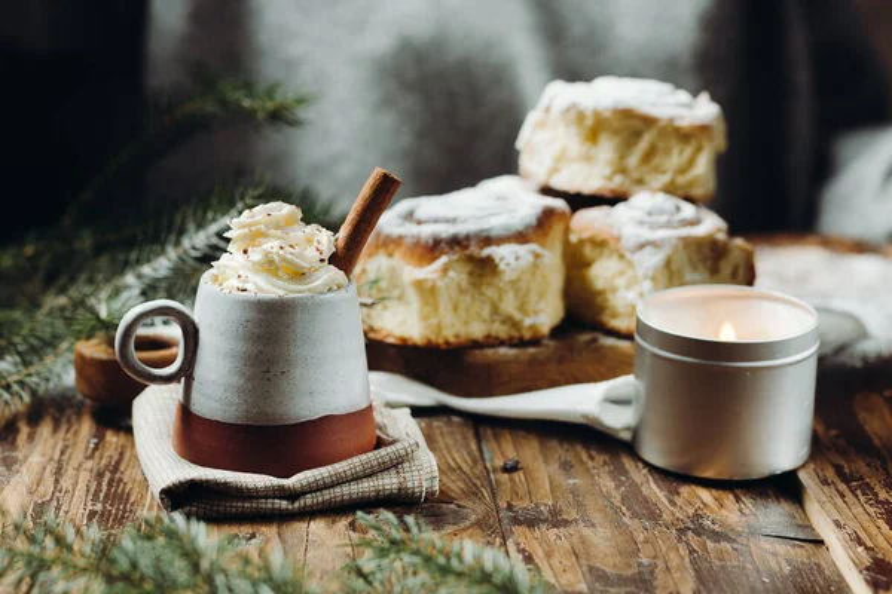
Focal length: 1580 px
I'm about to grab the cinnamon stick at (363,219). How wide is it (millimetres)?
Answer: 13 mm.
Estimate the candle in metal tin at (724,380)'s real width, not how big it looks in the image. Give it in millimetres.
Answer: 82 mm.
Along whichever side is longest, how long is the ceramic mug at (263,379) (millimetres)?
Answer: 115 mm.
the cinnamon roll at (466,268) broader than 40 mm
(Y/N)
Answer: Y.
I'd like the distance from the camera to the checkered cloth napkin at (281,495). Give it in millimetres.
Answer: 688 mm.
